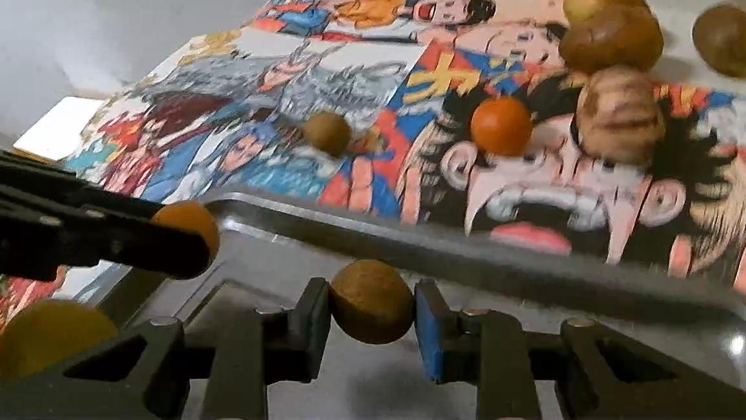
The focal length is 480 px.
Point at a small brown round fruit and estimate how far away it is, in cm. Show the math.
Pixel: (372, 302)
Edges: (371, 260), (371, 344)
Apparent span = 344 - 260 = 84 px
True span: about 2.6 cm
Distance from the camera = focal length * true span / apparent span = 480 * 2.6 / 84 = 14.9 cm
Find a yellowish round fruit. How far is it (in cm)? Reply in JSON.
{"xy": [45, 338], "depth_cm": 15.0}
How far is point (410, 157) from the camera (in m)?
0.28
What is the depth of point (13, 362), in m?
0.14
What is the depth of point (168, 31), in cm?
76.5
